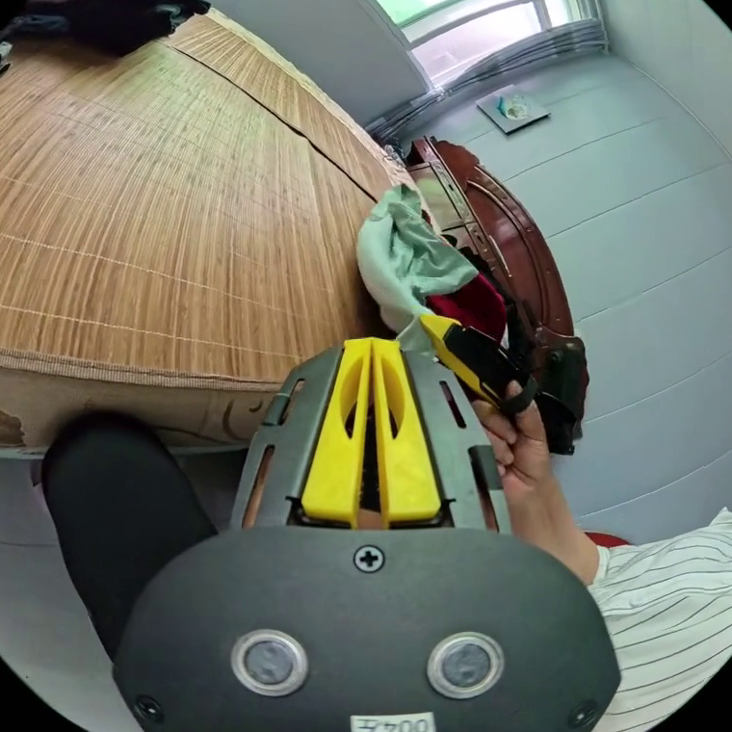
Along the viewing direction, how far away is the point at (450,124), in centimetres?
roughly 192.9 centimetres
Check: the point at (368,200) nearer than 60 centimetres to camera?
nope
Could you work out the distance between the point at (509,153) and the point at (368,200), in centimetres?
roughly 183.2 centimetres
